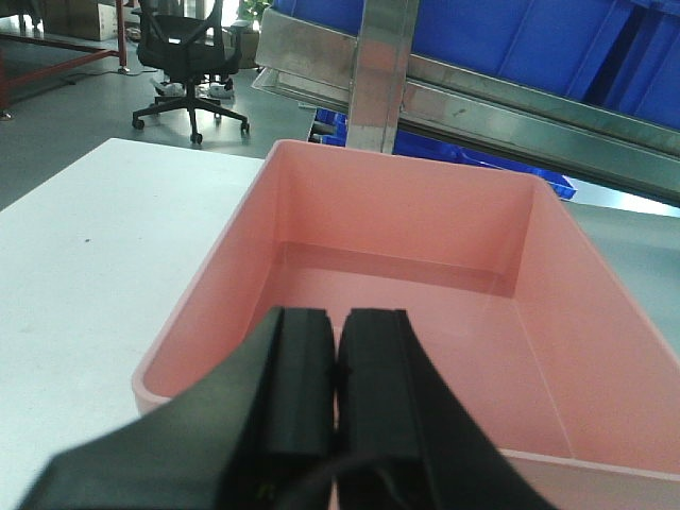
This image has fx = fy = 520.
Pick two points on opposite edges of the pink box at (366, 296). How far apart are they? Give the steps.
Real size ≈ 24.5 cm
Opposite edges: (197, 273), (661, 336)
Size in pixels = √((661 - 197)² + (336 - 273)²) = 468 px
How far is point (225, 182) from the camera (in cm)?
62.2
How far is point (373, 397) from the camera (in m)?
0.081
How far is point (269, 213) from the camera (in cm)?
44.4
